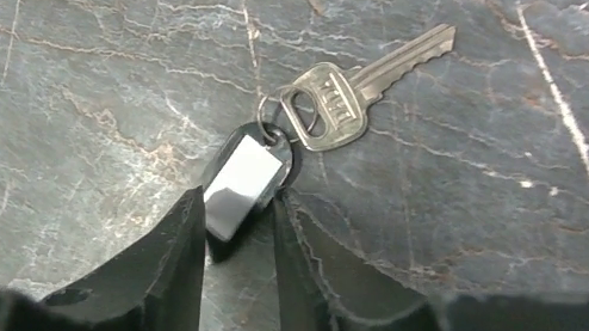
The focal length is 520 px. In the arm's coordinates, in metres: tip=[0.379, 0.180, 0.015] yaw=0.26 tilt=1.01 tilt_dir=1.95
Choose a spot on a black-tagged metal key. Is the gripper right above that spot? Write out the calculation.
Black-tagged metal key: pixel (252, 169)
Spot straight below the gripper: (239, 199)
Gap right in the image ≈ 0.004 m
Gap up in the image ≈ 0.008 m
Image right, in the arm's axes = (cos(yaw), sin(yaw)) = (cos(0.26), sin(0.26)) = (0.966, 0.257)
Image up, in the arm's axes = (-sin(yaw), cos(yaw)) = (-0.257, 0.966)
Move = gap right · image right + gap up · image up = 0.004 · (0.966, 0.257) + 0.008 · (-0.257, 0.966) = (0.002, 0.009) m
Goal = tip + move = (0.379, 0.180) + (0.002, 0.009) = (0.381, 0.189) m
Length of the move = √(0.002² + 0.009²) = 0.009 m
Lined up (within 0.02 m)? 0.009 < 0.02, so yes
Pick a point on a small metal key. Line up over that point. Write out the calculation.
Small metal key: pixel (342, 92)
Spot straight below the gripper: (239, 199)
Gap right in the image ≈ 0.031 m
Gap up in the image ≈ 0.030 m
Image right, in the arm's axes = (cos(yaw), sin(yaw)) = (cos(0.26), sin(0.26)) = (0.966, 0.257)
Image up, in the arm's axes = (-sin(yaw), cos(yaw)) = (-0.257, 0.966)
Move = gap right · image right + gap up · image up = 0.031 · (0.966, 0.257) + 0.030 · (-0.257, 0.966) = (0.022, 0.037) m
Goal = tip + move = (0.379, 0.180) + (0.022, 0.037) = (0.401, 0.217) m
Length of the move = √(0.022² + 0.037²) = 0.043 m
Lined up already (within 0.02 m)? 0.043 ≥ 0.02, so no
